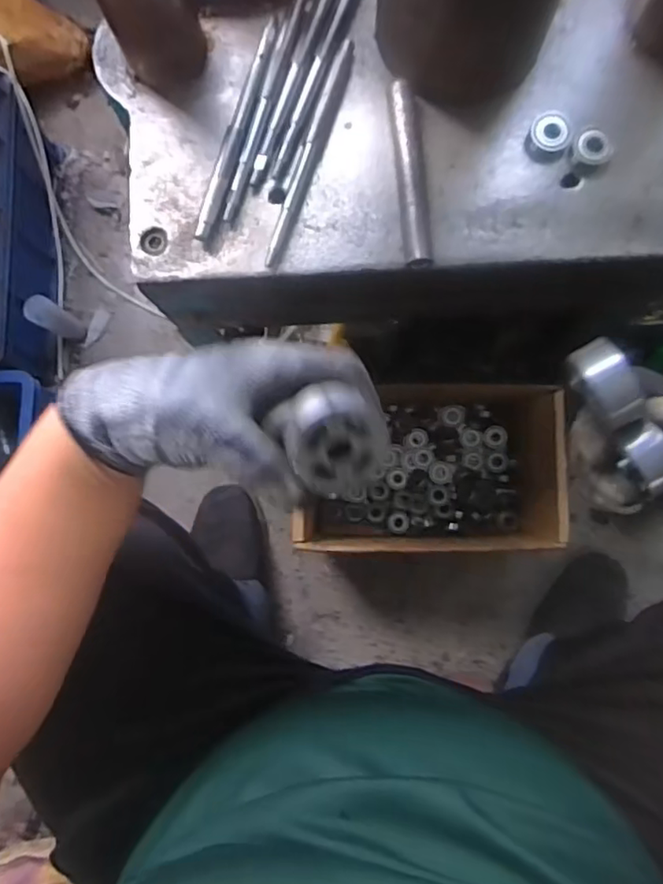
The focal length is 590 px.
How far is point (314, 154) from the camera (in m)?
0.45
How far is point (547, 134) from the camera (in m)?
0.44
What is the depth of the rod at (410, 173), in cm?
44.3
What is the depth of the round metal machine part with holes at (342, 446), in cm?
31.1
